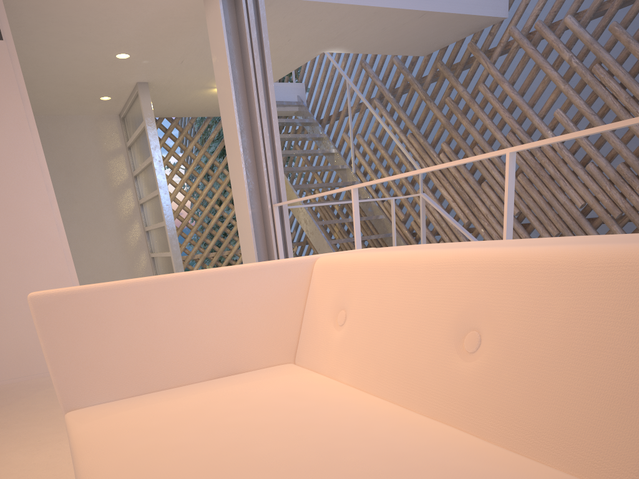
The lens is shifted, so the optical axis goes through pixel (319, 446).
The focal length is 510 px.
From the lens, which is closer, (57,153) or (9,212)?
(9,212)

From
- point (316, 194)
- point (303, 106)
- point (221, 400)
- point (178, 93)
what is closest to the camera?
point (221, 400)

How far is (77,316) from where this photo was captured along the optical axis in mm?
630

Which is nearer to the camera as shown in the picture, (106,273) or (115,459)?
(115,459)

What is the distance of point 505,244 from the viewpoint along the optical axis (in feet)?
1.58

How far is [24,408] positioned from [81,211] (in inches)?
93.0

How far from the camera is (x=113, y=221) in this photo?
3355 mm

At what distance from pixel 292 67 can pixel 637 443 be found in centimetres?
304

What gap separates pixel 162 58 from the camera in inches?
91.2

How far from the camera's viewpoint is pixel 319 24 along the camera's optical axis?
2126 mm

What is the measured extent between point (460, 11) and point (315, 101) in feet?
5.24

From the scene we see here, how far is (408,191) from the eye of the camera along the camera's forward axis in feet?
10.1

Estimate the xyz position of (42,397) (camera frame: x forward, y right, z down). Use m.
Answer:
(1.56, -0.84, -0.15)

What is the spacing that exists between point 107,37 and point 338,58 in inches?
69.7

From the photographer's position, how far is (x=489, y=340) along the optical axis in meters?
0.45

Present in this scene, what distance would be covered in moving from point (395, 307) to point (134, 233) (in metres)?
3.40

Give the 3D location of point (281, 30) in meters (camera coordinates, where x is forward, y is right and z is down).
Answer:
(2.15, -0.16, -1.74)

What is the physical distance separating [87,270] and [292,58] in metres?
1.80

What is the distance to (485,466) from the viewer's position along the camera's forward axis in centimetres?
38

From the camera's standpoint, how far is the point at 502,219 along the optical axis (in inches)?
101

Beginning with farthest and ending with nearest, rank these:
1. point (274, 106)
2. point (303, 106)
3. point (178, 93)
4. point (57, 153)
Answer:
1. point (303, 106)
2. point (57, 153)
3. point (178, 93)
4. point (274, 106)

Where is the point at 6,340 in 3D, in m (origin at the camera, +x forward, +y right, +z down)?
(1.74, -1.06, -0.36)

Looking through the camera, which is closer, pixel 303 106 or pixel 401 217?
pixel 401 217
